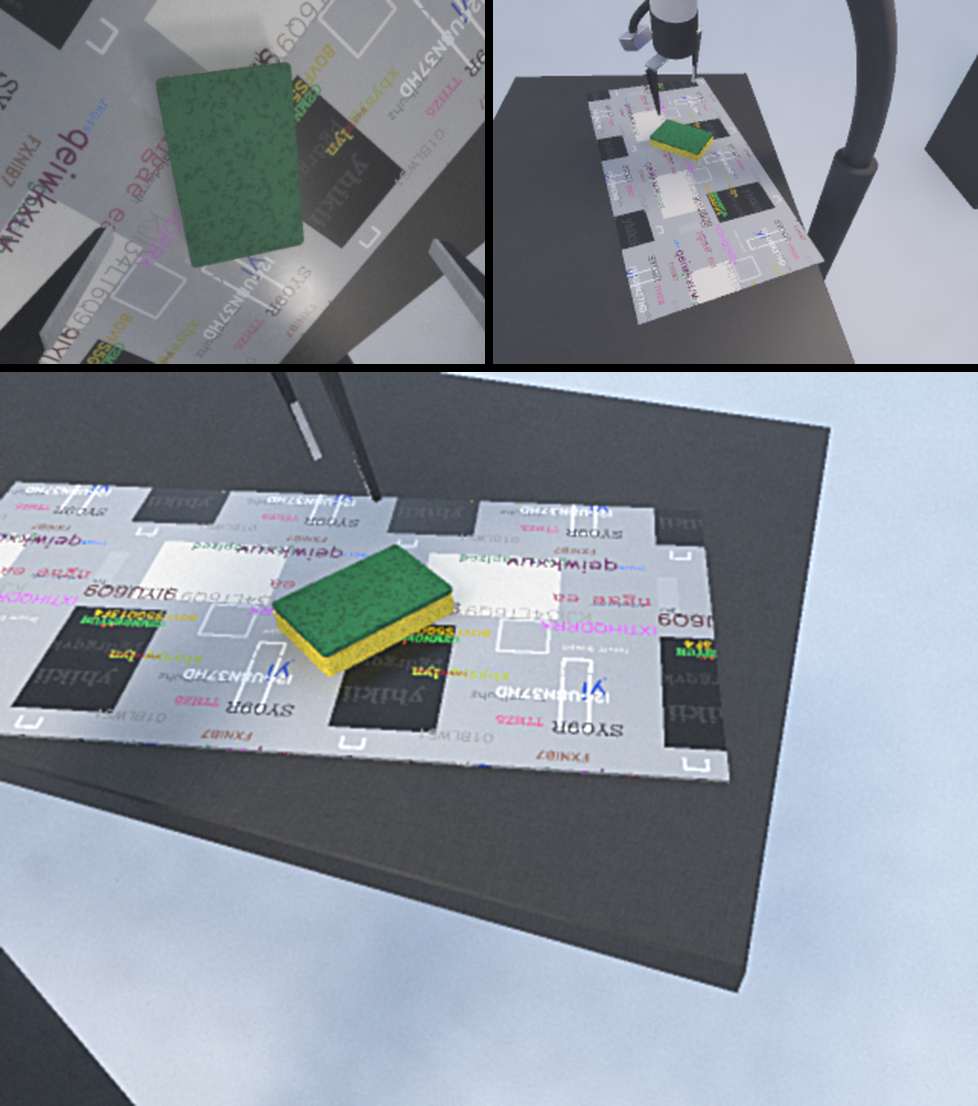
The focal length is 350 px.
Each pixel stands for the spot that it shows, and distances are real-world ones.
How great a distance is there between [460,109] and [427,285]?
14.5 cm

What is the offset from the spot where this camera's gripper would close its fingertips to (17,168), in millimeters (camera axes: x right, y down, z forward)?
(-138, -26, 87)

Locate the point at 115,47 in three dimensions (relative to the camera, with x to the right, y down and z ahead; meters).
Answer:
(-0.069, -0.074, 0.189)

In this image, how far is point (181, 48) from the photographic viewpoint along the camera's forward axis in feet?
0.643

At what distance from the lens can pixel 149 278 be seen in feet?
0.768

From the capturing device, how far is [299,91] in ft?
0.710

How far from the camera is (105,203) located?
213mm

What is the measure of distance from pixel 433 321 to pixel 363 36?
1.448 metres

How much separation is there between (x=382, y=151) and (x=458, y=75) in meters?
0.071

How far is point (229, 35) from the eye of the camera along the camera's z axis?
0.652ft

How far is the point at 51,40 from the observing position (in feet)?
0.599

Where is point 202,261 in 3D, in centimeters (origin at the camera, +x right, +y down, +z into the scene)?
(-2.4, 4.8, 21.0)

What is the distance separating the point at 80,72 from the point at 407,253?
0.263 meters

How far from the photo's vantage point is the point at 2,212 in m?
0.203

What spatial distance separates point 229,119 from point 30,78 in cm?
10.9

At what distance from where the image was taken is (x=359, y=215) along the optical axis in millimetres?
252

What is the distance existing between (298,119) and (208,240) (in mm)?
96

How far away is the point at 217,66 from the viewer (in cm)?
20.2

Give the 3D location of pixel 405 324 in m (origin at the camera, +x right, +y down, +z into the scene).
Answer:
(0.621, 0.544, 1.308)
